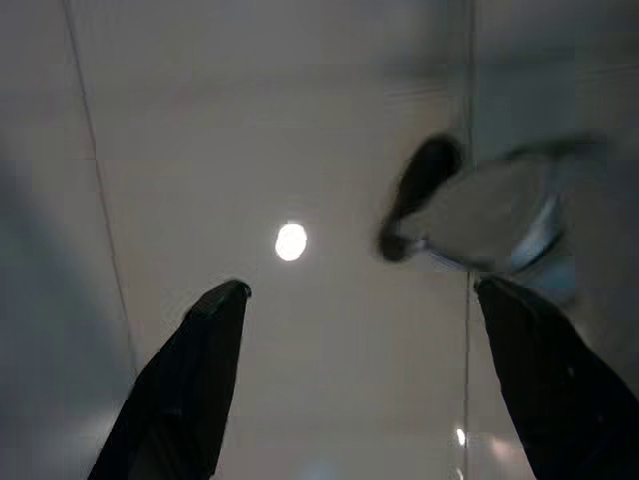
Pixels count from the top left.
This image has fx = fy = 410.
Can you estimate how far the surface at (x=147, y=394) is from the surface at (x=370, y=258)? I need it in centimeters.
53.6 centimeters
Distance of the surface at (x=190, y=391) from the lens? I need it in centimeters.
That's 7.1 centimeters.
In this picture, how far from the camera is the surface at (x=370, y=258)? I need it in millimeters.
I'd estimate 596 millimeters.
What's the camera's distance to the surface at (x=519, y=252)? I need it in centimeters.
Close to 22.8 centimeters.
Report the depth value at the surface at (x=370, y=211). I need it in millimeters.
581 millimeters from the camera.
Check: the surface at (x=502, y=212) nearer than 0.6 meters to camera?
Yes.
